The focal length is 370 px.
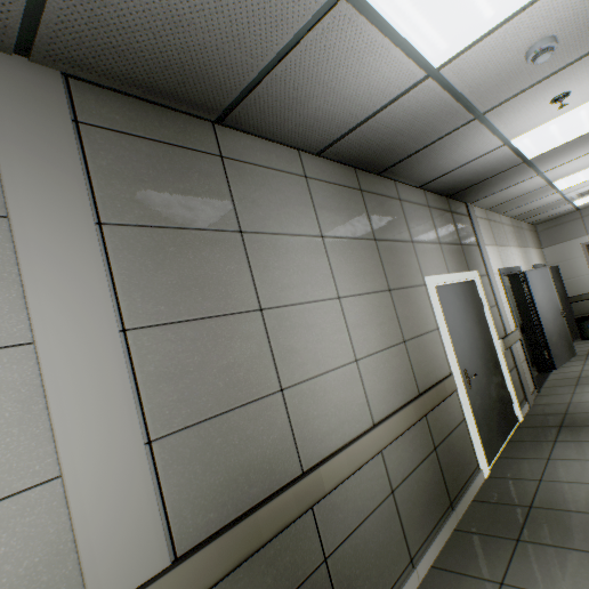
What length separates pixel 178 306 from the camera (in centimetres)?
178

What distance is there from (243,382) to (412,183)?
3395mm

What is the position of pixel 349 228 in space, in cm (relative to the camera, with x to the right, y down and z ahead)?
(47, -55, 316)

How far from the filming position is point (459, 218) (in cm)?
554

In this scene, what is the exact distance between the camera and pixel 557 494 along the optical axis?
315 cm

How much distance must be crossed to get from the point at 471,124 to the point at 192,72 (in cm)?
251

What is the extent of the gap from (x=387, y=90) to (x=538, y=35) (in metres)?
0.92

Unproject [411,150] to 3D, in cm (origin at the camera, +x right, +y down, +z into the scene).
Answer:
(107, -131, 345)

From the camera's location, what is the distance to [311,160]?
3.01 m

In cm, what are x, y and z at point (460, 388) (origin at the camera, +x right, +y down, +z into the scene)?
(176, 101, 388)

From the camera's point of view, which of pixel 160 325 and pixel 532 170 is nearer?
pixel 160 325

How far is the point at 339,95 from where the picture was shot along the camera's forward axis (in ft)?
7.77

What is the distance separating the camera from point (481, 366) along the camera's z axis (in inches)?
178

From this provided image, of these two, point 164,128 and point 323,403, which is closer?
point 164,128

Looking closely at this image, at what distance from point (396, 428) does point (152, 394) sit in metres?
1.93

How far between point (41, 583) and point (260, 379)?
1189 mm

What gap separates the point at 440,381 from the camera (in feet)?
11.5

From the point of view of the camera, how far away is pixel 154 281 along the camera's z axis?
1724 mm

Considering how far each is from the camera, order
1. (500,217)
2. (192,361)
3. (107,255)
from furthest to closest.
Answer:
(500,217) > (192,361) > (107,255)

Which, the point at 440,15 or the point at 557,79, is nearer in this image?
the point at 440,15

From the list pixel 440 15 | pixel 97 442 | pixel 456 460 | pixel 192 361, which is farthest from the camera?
pixel 456 460

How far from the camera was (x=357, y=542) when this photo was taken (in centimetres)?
220

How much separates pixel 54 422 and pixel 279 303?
1.34m
